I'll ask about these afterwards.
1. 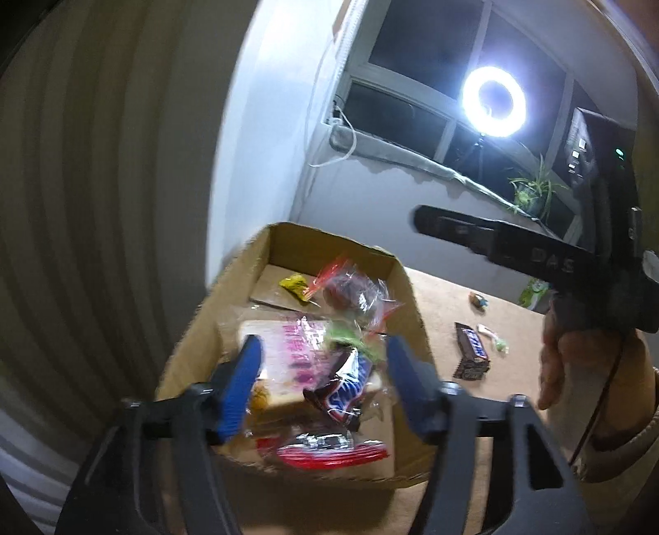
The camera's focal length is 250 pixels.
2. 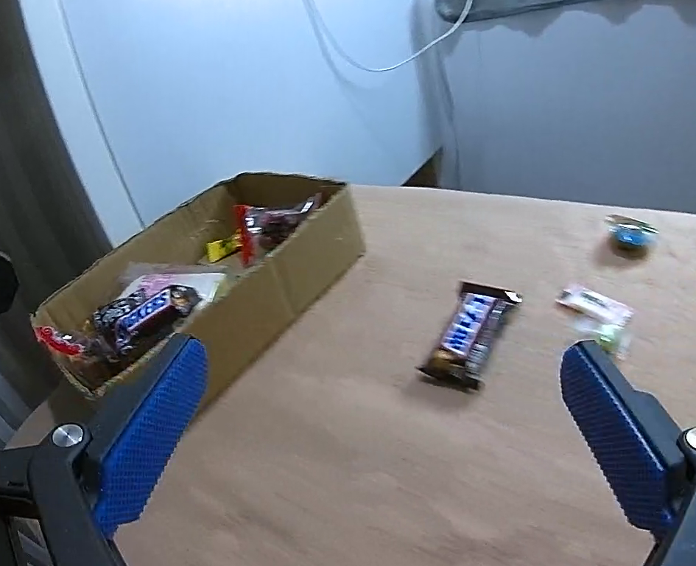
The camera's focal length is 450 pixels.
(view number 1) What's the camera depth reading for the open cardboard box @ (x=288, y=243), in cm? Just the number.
31.4
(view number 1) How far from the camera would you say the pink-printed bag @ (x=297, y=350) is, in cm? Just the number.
17.5
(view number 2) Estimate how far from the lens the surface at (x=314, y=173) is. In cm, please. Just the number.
60.5
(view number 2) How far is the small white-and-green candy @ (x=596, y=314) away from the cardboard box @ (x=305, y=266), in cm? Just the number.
20.7
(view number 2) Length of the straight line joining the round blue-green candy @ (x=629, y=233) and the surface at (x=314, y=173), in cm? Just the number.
42.3
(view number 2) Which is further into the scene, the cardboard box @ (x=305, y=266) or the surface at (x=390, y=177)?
surface at (x=390, y=177)
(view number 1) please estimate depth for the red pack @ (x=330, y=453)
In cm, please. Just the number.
9.8
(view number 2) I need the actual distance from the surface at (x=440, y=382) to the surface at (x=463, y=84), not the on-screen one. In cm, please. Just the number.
68.4
